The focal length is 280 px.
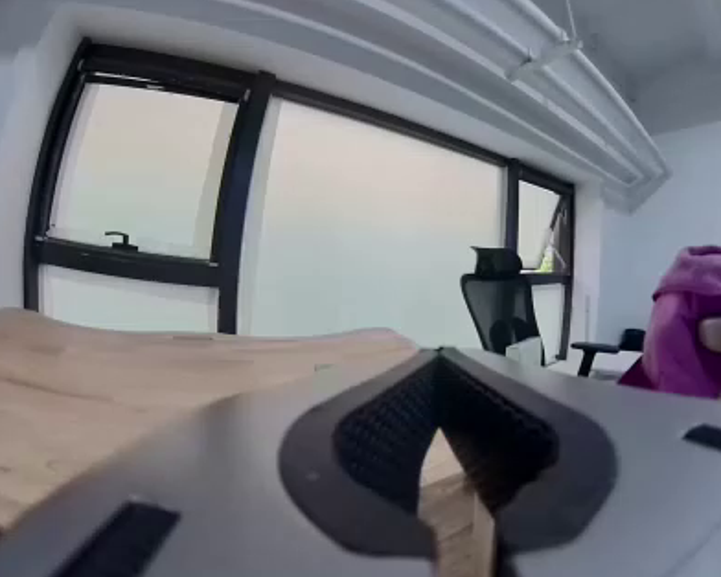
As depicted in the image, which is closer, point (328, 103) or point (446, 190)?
point (328, 103)

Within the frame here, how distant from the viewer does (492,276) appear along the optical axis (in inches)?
47.48

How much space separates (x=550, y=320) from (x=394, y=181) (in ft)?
5.512

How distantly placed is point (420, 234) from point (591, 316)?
1.556 metres

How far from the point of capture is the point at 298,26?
74.1cm

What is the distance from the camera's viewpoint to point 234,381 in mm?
614

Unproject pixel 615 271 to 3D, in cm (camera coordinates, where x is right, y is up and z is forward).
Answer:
(209.6, 2.3, 173.6)

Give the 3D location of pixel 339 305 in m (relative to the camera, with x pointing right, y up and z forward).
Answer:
(-0.102, -0.085, 1.386)

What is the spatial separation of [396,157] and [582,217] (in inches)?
65.75

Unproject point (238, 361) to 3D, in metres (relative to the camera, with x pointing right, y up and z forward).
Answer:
(-0.307, -0.188, 0.717)

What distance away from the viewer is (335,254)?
1338 mm

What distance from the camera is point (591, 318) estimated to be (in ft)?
5.635

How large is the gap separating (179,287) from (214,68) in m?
0.893

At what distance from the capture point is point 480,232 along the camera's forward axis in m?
1.600

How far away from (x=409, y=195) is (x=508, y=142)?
0.674m

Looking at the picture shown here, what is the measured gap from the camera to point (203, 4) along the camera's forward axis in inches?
24.32

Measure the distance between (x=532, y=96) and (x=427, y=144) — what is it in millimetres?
643

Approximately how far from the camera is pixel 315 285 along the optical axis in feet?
4.376

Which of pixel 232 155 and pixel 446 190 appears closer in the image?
pixel 232 155

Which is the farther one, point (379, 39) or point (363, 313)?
point (363, 313)

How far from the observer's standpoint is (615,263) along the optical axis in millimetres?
1728
